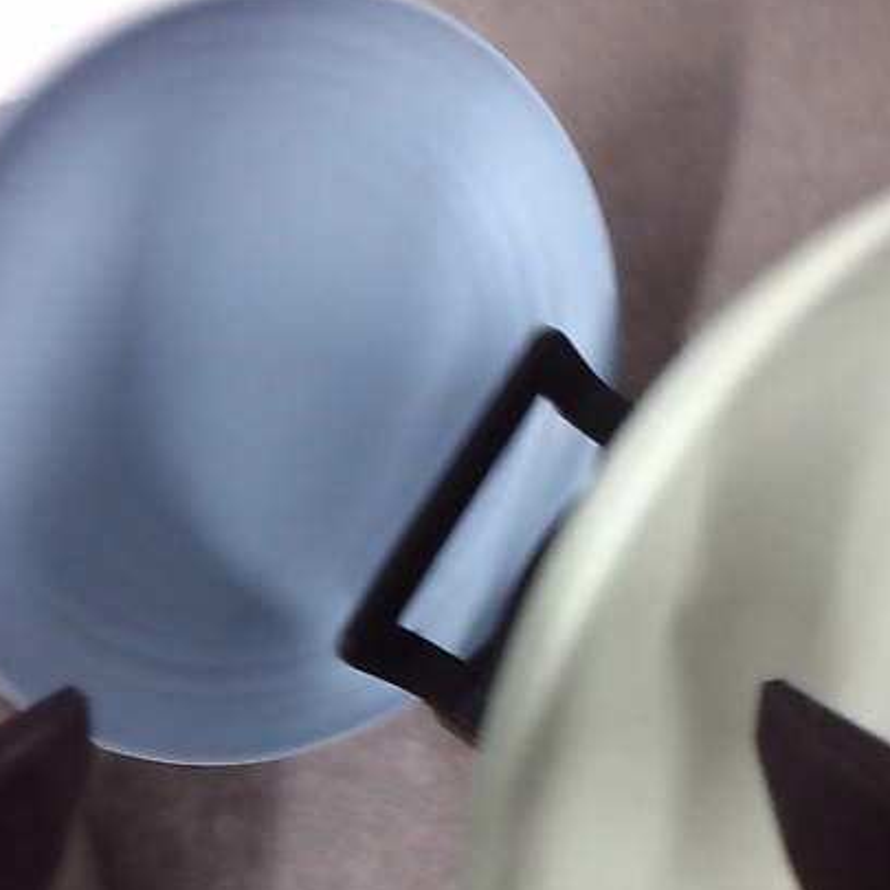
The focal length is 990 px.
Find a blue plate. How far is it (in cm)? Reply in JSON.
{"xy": [249, 374], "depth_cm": 26.8}
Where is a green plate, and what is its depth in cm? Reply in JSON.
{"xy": [822, 570], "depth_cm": 17.1}
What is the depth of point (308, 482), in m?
0.286
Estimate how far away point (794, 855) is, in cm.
10.6
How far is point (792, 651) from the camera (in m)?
0.171
